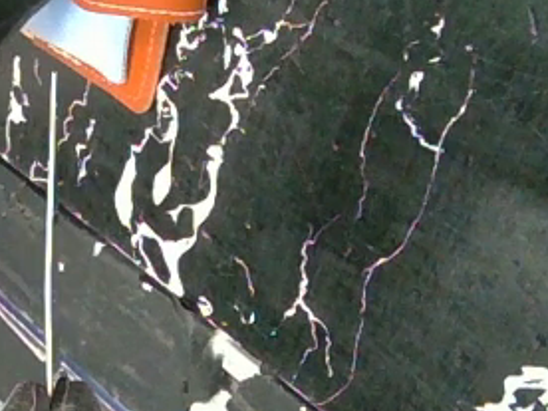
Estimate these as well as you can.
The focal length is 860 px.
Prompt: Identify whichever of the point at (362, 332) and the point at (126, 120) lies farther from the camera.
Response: The point at (126, 120) is the more distant one.

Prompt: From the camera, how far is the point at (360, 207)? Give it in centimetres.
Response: It's roughly 24.0 centimeters from the lens.

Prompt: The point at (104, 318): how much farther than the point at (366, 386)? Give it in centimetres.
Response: 7.3 centimeters, approximately.

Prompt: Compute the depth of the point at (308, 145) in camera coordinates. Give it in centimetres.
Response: I'd say 24.5 centimeters.

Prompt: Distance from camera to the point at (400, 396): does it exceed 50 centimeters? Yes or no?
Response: No.

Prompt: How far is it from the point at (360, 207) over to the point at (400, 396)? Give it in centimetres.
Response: They're about 5.4 centimeters apart.

